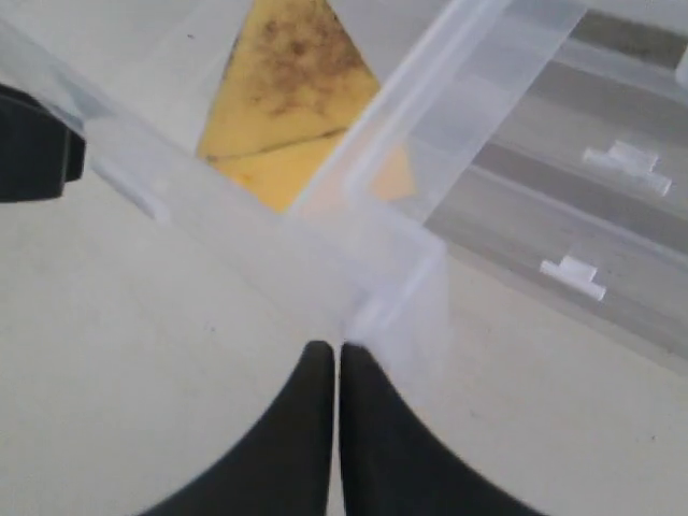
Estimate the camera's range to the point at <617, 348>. 10.6 in
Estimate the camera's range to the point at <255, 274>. 12.7 in
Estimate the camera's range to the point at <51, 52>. 19.3 in
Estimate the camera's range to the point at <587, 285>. 10.4 in
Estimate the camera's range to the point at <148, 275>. 13.2 in
